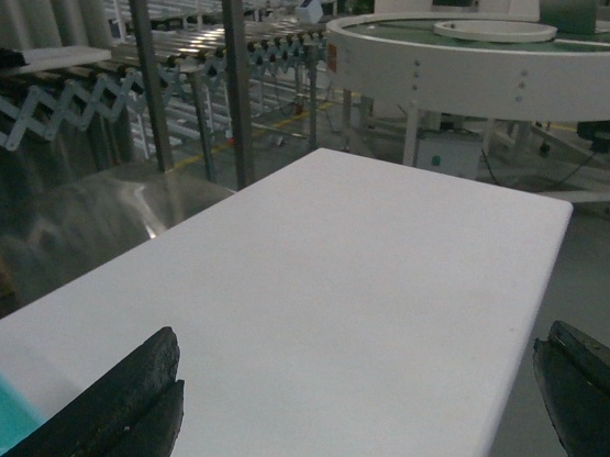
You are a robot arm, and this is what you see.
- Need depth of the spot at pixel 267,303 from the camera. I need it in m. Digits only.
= 0.508
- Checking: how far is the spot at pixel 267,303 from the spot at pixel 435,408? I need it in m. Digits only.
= 0.216
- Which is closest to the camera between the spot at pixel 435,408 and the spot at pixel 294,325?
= spot at pixel 435,408
